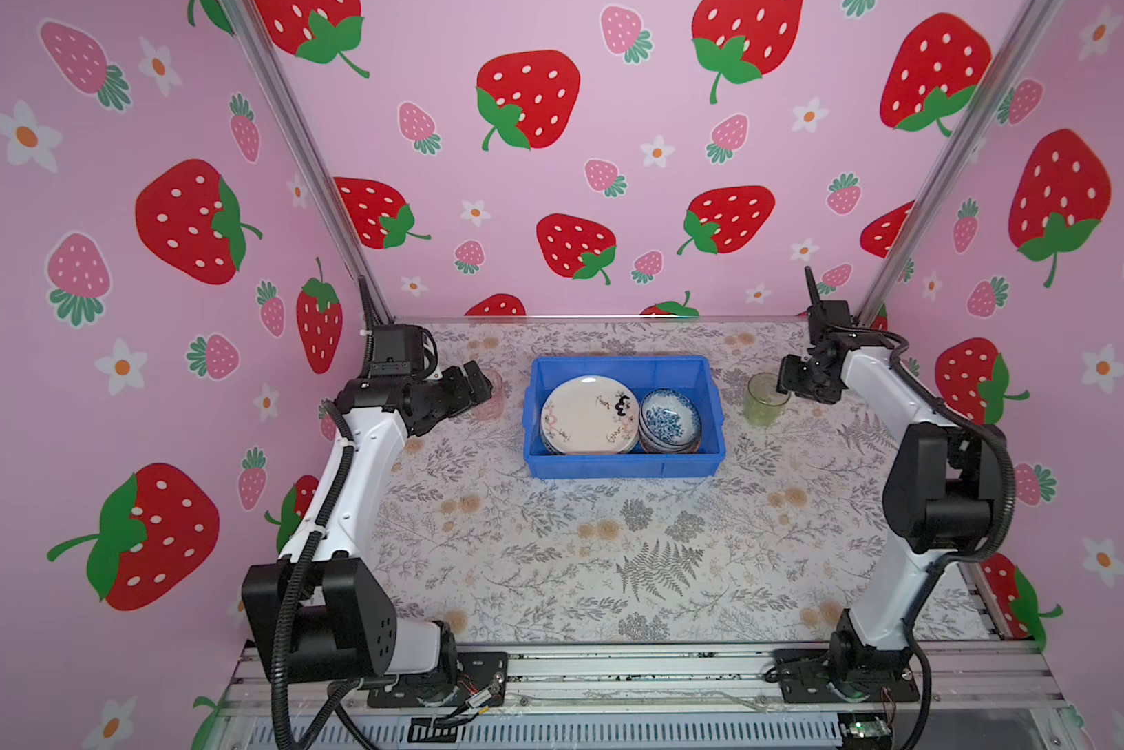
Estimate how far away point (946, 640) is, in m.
0.80
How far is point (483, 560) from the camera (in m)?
0.88
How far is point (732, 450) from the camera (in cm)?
101.1
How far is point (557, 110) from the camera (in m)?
0.90
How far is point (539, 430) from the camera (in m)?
1.00
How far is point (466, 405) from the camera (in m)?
0.74
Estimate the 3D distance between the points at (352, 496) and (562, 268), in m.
0.80
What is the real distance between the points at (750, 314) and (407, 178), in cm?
84.9
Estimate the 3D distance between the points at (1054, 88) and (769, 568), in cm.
87.9
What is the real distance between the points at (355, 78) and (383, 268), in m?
0.41
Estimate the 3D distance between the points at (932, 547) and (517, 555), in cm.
62.1
